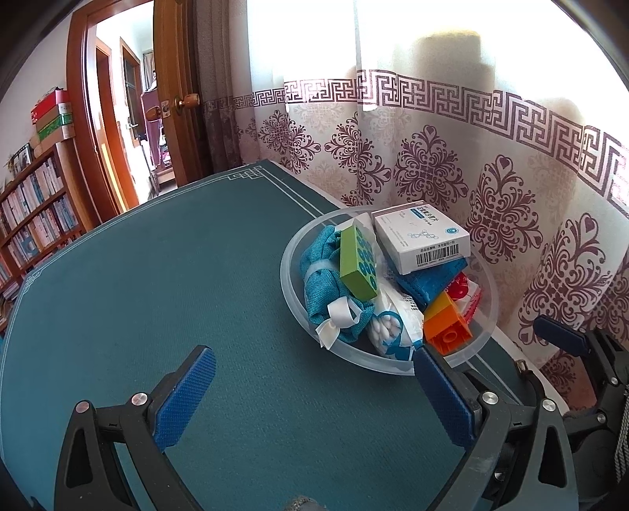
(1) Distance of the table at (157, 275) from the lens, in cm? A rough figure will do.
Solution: Roughly 27 centimetres from the viewpoint.
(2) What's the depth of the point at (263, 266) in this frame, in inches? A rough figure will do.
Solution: About 11 inches.
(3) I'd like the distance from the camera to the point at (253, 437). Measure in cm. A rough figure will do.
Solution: 15 centimetres from the camera.
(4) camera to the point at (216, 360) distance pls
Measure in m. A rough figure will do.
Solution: I'd say 0.19 metres.
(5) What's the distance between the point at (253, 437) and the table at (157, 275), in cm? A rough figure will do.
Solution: roughly 24 centimetres
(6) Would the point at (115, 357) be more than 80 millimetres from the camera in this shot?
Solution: Yes
